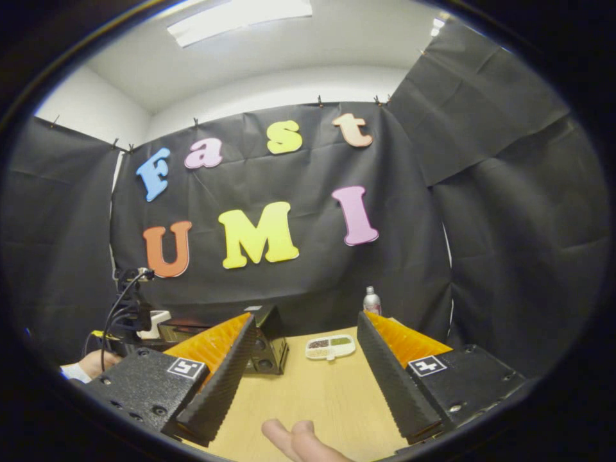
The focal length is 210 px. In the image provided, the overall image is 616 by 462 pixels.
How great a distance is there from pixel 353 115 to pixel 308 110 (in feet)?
0.882

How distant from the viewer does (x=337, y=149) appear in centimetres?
96.9

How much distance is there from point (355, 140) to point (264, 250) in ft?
2.587

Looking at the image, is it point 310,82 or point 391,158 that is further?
point 310,82

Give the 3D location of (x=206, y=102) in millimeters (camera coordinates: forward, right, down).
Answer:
(1312, -879, -1290)

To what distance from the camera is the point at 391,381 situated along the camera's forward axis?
0.070 meters

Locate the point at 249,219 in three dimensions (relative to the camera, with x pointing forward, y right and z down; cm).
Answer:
(93.4, -26.9, -6.0)

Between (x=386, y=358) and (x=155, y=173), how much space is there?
4.348ft

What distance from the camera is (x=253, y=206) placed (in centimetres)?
94.5

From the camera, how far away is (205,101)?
4.326 feet

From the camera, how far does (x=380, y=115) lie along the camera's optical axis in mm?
1016

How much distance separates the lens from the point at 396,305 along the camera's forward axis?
0.837 metres

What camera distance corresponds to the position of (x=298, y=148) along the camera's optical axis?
0.994 m

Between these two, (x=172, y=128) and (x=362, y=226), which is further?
(x=172, y=128)

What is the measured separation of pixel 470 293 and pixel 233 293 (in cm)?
107.7

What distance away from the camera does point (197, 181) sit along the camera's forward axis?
0.965 meters

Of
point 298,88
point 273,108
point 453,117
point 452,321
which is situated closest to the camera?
point 453,117

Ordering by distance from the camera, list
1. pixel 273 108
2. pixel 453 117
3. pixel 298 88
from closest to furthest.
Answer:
pixel 453 117 → pixel 273 108 → pixel 298 88

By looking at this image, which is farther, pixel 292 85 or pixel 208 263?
pixel 292 85

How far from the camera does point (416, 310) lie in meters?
0.824

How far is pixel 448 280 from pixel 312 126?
116.4 centimetres

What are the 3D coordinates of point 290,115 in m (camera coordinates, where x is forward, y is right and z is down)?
(1.044, -0.095, -0.770)

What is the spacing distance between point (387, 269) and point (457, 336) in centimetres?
60.6
